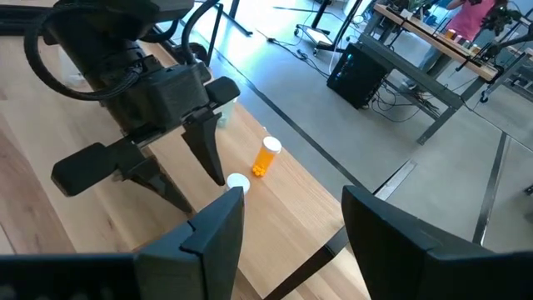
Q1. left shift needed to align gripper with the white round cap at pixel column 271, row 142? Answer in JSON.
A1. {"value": true}

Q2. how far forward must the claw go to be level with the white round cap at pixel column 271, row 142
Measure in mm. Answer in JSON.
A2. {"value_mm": 254}

